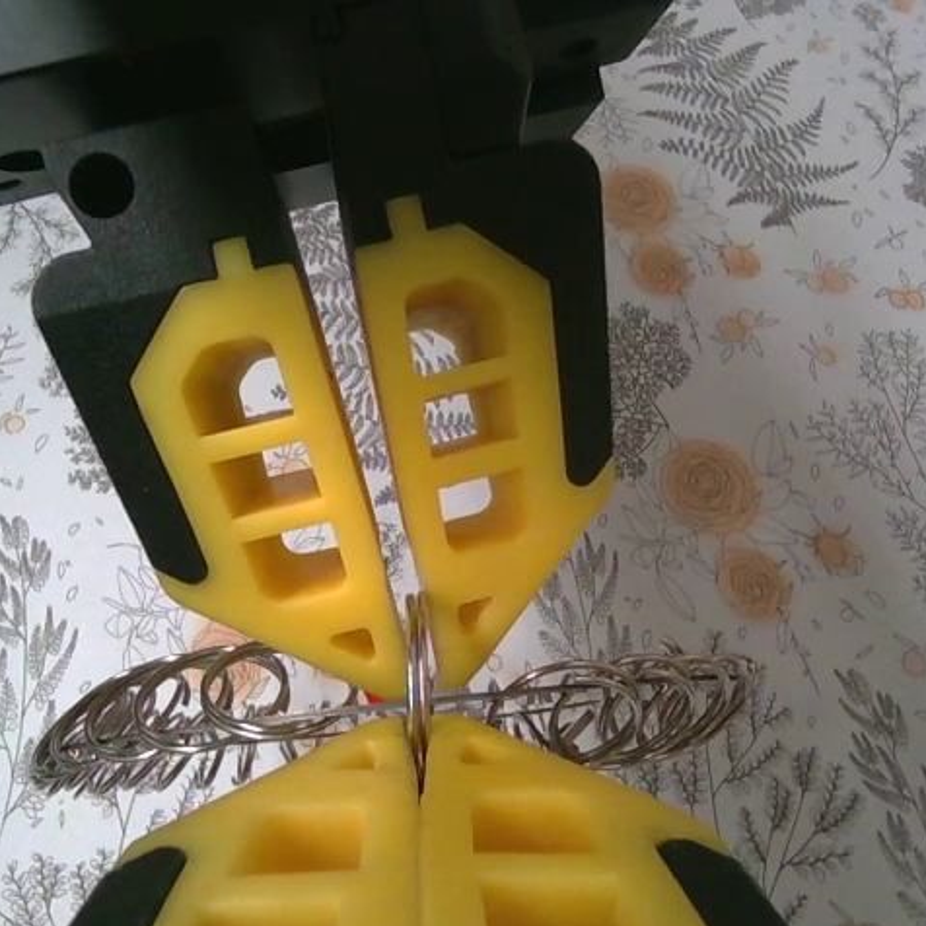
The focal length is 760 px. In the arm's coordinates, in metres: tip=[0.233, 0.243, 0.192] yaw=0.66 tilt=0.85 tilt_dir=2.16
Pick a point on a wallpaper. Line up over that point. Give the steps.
Wallpaper: pixel (812, 160)
Going straight down, the gripper lands at: (374, 780)
Gap right in the image ≈ 0.219 m
Gap up in the image ≈ 0.283 m
Image right, in the arm's axes = (cos(yaw), sin(yaw)) = (cos(0.66), sin(0.66)) = (0.790, 0.613)
Image up, in the arm's axes = (-sin(yaw), cos(yaw)) = (-0.613, 0.790)
Move = gap right × image right + gap up × image up = 0.219 × (0.790, 0.613) + 0.283 × (-0.613, 0.790) = (0.000, 0.358) m
Goal = tip + move = (0.233, 0.243) + (0.000, 0.358) = (0.233, 0.601) m
Length of the move = √(0.000² + 0.358²) = 0.358 m
Already lined up (within 0.02 m)? 0.358 ≥ 0.02, so no
